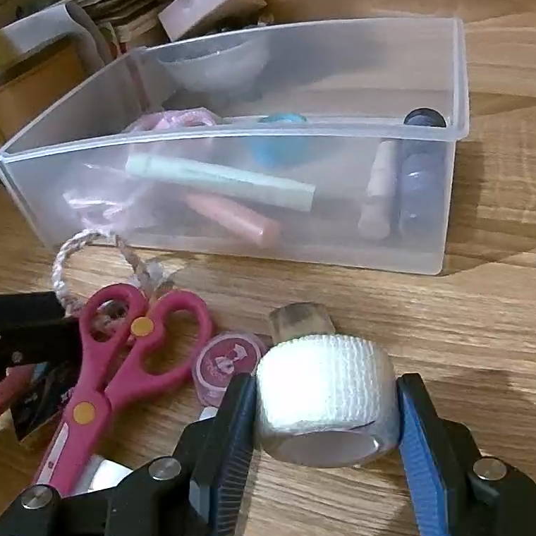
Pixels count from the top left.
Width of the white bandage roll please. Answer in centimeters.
3.5 centimetres.
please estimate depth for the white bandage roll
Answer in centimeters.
9.9 centimetres.
